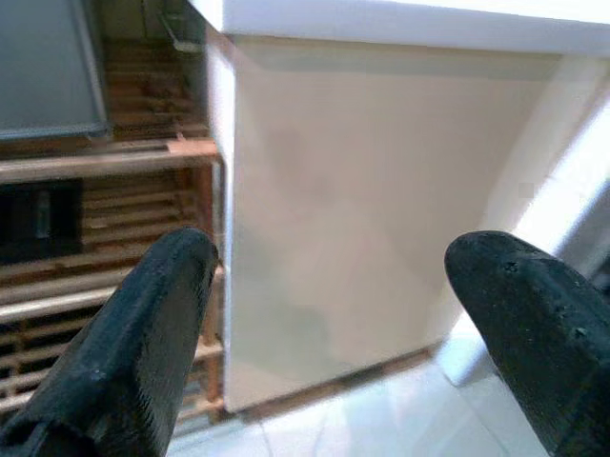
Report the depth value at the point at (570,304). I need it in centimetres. 6.4 centimetres
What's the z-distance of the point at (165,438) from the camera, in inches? 2.8 inches
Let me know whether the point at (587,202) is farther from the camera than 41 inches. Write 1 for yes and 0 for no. 0
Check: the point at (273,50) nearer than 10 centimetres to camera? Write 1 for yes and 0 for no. 0
